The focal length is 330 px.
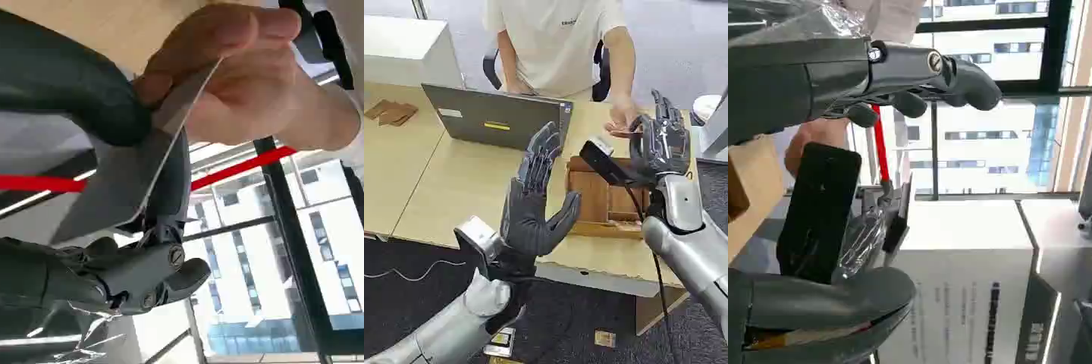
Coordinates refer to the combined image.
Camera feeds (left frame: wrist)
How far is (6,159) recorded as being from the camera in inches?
118.72

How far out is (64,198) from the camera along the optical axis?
366.9 centimetres

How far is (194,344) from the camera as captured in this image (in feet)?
13.002

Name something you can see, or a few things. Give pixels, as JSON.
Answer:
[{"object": "card", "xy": [133, 178]}]

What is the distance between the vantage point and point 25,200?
3905mm

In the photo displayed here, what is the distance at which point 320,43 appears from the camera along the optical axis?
86.5 cm

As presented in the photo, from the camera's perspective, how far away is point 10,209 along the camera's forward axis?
4041 millimetres

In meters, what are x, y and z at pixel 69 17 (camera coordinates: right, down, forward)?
(-0.157, -0.231, 0.446)

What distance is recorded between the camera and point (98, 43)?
52.0 centimetres

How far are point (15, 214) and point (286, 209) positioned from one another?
3277mm

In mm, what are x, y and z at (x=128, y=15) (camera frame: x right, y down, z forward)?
(-81, -248, 483)

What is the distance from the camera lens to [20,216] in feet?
13.234
